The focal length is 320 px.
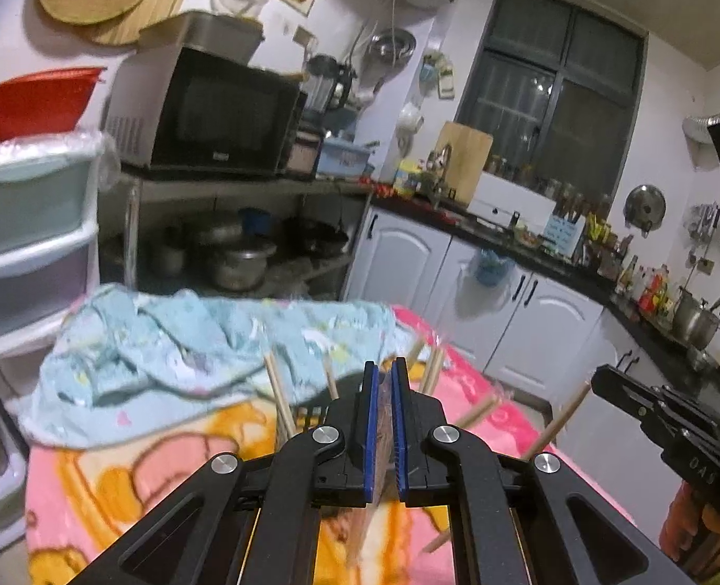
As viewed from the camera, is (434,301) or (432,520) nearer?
(432,520)

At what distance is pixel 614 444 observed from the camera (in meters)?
0.728

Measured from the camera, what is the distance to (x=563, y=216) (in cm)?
162.1

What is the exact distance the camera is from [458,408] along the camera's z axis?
0.532 metres

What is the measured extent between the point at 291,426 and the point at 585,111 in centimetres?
231.9

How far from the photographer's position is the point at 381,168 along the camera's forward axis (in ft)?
5.667

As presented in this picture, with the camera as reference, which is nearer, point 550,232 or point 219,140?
point 219,140

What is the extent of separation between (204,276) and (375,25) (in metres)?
1.581

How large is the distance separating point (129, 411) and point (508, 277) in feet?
4.711

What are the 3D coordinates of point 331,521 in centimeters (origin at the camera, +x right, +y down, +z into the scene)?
(-3.6, 25.1, 29.0)

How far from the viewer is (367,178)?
1543mm

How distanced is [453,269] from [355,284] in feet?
1.699

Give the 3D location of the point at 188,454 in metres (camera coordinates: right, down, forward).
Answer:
(-0.206, 0.189, 0.308)

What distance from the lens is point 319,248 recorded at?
138.5 centimetres

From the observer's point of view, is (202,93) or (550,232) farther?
(550,232)

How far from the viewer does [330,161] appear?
1.175 m

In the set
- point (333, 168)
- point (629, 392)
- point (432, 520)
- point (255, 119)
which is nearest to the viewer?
point (629, 392)

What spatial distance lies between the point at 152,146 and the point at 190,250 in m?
0.466

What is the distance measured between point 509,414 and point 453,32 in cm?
220.8

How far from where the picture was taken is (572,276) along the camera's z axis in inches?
50.01

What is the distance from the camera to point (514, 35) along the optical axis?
4.942ft

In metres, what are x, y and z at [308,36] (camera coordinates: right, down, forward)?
(-0.245, -1.110, 1.067)

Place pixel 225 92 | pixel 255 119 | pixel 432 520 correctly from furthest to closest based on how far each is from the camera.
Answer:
pixel 255 119 > pixel 225 92 > pixel 432 520
